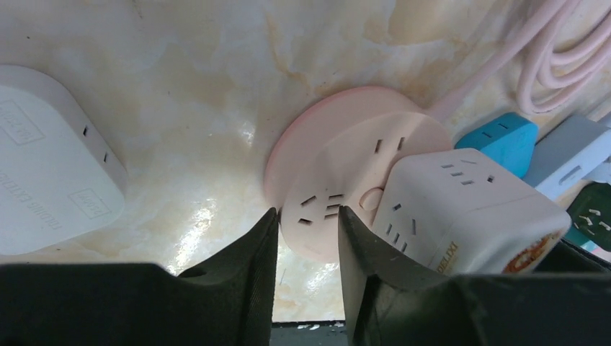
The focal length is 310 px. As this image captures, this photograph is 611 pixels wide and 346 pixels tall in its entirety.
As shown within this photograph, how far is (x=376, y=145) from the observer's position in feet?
0.459

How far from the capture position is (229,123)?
140 millimetres

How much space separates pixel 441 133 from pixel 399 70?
1.48 inches

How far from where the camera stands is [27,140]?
10.0 cm

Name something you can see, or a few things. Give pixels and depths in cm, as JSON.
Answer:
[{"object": "plug", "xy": [461, 210], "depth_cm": 11.8}, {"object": "white adaptor", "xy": [51, 187], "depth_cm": 11.2}]

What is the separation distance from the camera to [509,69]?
7.21 inches

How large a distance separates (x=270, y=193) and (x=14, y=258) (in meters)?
0.120

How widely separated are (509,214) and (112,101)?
0.155m

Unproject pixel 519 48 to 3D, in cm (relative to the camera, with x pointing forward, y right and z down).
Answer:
(16.5, 11.2, -6.7)

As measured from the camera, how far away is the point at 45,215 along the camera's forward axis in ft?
0.386

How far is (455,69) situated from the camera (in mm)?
169

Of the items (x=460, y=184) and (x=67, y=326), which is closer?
(x=67, y=326)

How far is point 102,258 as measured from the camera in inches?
6.28

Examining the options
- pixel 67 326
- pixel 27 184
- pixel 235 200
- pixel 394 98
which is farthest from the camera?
pixel 235 200

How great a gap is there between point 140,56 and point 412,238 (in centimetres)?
13.2

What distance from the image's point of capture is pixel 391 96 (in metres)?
0.148

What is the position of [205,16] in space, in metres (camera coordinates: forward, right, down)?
(0.111, -0.038, -0.056)

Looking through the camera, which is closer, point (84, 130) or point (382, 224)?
point (84, 130)
